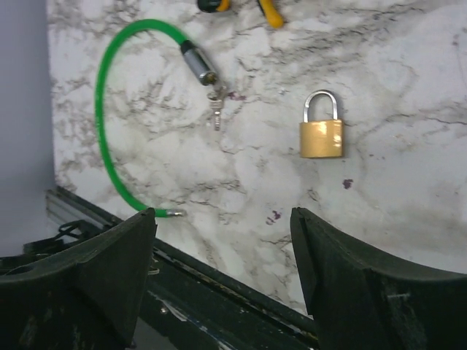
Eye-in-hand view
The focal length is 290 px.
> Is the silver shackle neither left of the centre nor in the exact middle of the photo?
Yes
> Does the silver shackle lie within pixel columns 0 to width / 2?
No
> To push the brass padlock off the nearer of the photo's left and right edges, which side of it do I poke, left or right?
Left
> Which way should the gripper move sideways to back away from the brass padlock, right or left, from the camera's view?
Left
